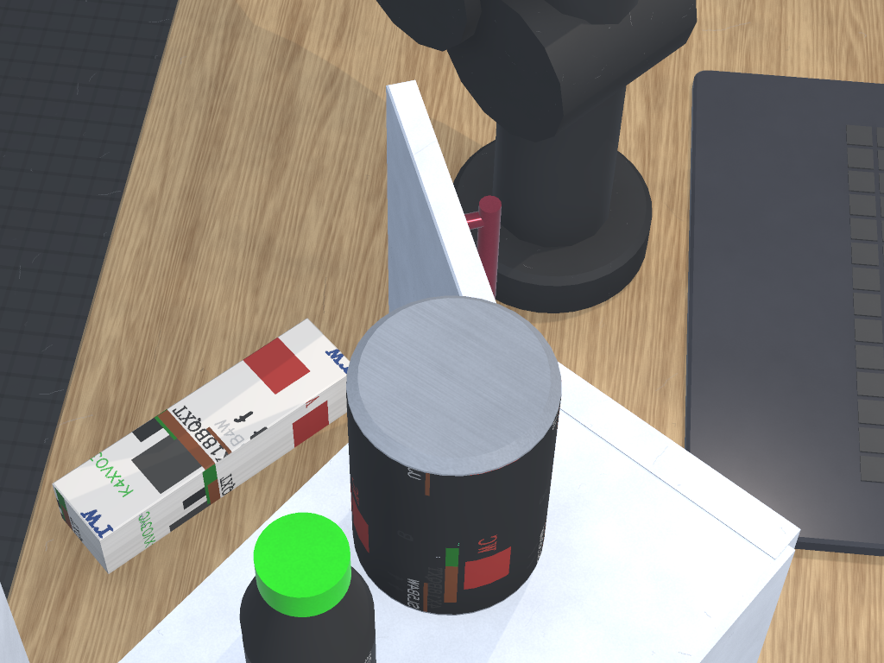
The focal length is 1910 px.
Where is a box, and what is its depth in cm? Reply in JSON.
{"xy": [204, 445], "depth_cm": 103.4}
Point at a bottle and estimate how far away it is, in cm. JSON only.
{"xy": [306, 596], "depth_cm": 58.3}
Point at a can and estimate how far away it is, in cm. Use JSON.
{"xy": [451, 451], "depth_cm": 63.4}
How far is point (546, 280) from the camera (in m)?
1.109
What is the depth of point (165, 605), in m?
1.020
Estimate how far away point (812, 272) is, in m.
1.142
